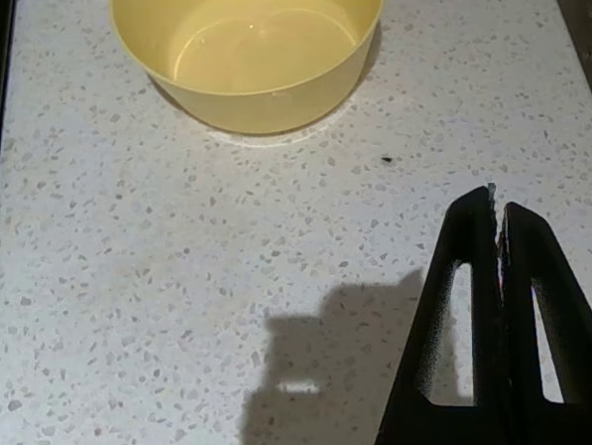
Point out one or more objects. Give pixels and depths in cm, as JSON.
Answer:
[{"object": "yellow bowl", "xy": [250, 15], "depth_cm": 35.3}]

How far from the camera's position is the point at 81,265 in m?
0.301

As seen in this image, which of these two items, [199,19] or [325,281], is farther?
[199,19]

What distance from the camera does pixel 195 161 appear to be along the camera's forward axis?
0.319 m

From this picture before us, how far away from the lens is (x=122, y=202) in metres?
0.314

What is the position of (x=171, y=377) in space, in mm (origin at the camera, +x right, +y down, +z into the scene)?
(-48, 62, 272)

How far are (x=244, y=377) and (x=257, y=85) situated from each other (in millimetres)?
146

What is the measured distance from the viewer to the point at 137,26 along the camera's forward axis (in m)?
0.319

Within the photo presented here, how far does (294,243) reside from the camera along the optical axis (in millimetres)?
292

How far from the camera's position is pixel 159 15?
333mm

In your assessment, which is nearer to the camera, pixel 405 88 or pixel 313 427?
pixel 313 427

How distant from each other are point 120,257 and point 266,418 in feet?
0.319

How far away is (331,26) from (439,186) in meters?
0.109

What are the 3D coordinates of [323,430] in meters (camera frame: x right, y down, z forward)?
(0.011, 0.081, 0.253)

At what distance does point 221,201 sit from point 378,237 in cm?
7.4

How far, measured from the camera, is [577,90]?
315mm

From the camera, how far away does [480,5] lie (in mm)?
347

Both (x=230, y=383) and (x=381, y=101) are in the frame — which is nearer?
(x=230, y=383)
